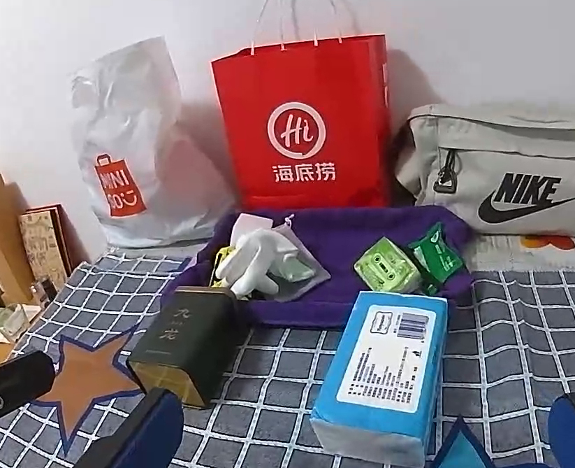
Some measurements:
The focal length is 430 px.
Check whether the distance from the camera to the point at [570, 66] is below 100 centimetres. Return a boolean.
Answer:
true
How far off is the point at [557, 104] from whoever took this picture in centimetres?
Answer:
57.6 centimetres
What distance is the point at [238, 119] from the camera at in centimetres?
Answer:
62.2 centimetres
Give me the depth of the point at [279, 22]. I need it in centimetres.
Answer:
63.9 centimetres
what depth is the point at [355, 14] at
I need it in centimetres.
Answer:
60.4 centimetres
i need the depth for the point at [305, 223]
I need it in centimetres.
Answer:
64.0 centimetres
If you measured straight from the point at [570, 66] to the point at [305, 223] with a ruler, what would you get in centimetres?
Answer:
49.5 centimetres
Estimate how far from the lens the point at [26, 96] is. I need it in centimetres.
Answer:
83.2 centimetres
